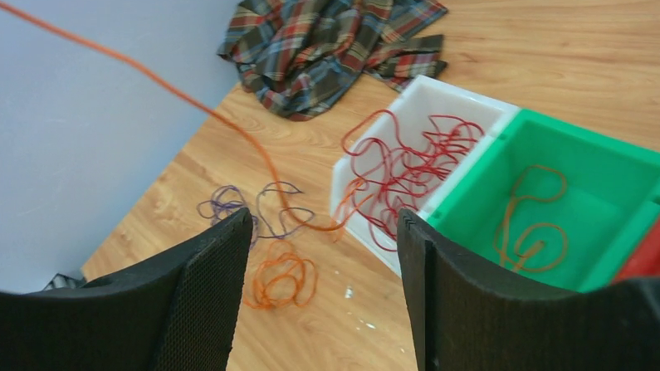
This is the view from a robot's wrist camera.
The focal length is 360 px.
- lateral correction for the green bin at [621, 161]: right
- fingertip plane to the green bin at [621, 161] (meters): 0.093
